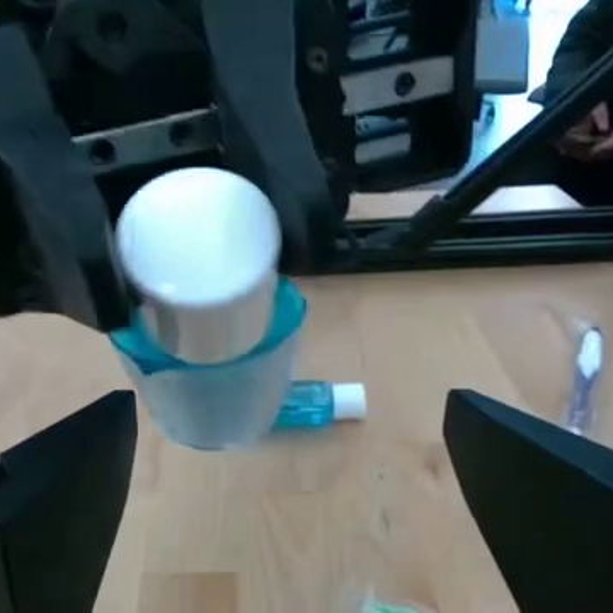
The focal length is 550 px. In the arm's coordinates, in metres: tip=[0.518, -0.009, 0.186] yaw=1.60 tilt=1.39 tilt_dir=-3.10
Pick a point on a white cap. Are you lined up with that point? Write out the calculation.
White cap: pixel (198, 324)
Going straight down, the gripper lands at: (288, 407)
Offset right in the image ≈ -0.013 m
Offset up in the image ≈ -0.021 m (as if seen from straight overhead; perspective puts the point's pixel above the landing spot)
Image right, in the arm's axes = (cos(yaw), sin(yaw)) = (cos(1.60), sin(1.60)) = (-0.029, 1.000)
Image up, in the arm's axes = (-sin(yaw), cos(yaw)) = (-1.000, -0.029)
Move = offset right × image right + offset up × image up = -0.013 × (-0.029, 1.000) + (-0.021) × (-1.000, -0.029) = (0.021, -0.012) m
Goal = tip + move = (0.518, -0.009) + (0.021, -0.012) = (0.539, -0.021) m
Distance to move = √(0.021² + (-0.012)²) = 0.024 m
Lined up (within 0.02 m)? 0.024 ≥ 0.02, so no
